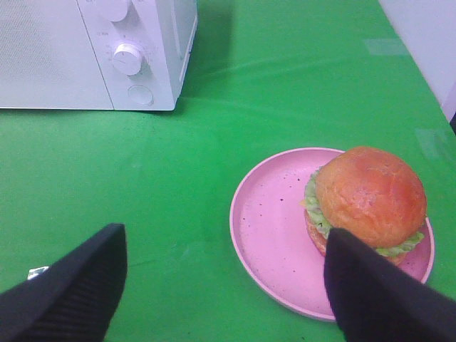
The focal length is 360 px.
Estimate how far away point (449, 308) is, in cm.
7.5
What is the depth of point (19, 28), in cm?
45.2
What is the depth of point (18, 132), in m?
0.53
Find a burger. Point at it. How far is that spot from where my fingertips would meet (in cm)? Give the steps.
Where the fingertips would meet: pixel (229, 250), depth ≈ 12.0 cm
Burger: pixel (370, 194), depth ≈ 30.0 cm
Ahead = object depth - fingertip depth = 30.0 - 12.0 = 18.0 cm
Right of the fingertips ≈ 11.8 cm
Down from the fingertips ≈ -0.1 cm
Straight-line distance = sqrt(ahead^2 + right^2 + down^2) = sqrt(18.0^2 + 11.8^2 + (-0.1)^2) = 21.5 cm
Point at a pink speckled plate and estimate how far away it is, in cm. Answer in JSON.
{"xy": [274, 217], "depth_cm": 41.5}
